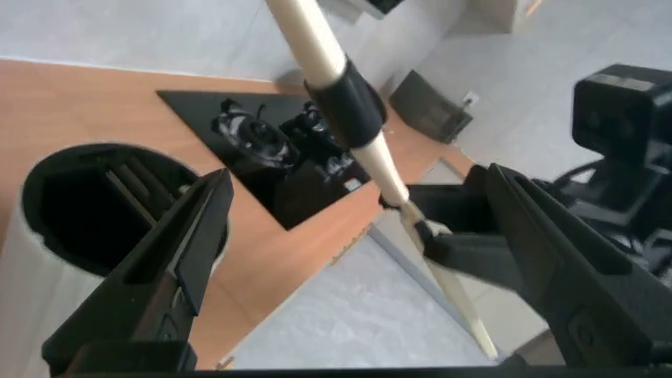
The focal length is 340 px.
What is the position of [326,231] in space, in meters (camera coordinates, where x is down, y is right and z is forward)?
(0.089, -0.024, 0.788)

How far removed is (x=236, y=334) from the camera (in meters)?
0.46

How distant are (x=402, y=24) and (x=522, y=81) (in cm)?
89.1

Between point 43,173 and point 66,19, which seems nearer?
point 43,173

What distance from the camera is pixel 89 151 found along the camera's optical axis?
0.873 ft

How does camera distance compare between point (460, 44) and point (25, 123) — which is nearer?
point (25, 123)

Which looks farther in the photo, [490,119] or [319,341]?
[490,119]

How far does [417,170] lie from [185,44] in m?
1.02

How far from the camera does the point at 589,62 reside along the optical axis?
6.019 feet

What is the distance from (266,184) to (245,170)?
0.176ft

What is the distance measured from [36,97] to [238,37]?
525mm

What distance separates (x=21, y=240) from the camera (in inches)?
8.84

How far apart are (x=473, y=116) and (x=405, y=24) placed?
82.2cm

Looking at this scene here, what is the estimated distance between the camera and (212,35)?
857 mm

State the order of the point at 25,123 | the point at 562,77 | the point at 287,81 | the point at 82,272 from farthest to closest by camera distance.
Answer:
the point at 562,77 > the point at 287,81 > the point at 25,123 > the point at 82,272

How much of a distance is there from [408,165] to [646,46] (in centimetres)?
142.6

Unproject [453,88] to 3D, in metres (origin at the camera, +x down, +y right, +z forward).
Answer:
(-0.679, 0.760, 2.213)

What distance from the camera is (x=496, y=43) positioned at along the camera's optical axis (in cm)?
205.7

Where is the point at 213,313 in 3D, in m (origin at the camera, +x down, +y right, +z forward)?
(0.162, -0.165, 0.456)

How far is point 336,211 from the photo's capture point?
87.0 centimetres

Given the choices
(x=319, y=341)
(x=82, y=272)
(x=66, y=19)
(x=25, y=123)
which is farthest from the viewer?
(x=319, y=341)

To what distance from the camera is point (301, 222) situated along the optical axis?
0.75 m

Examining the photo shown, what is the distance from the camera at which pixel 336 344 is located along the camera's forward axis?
1.55 m
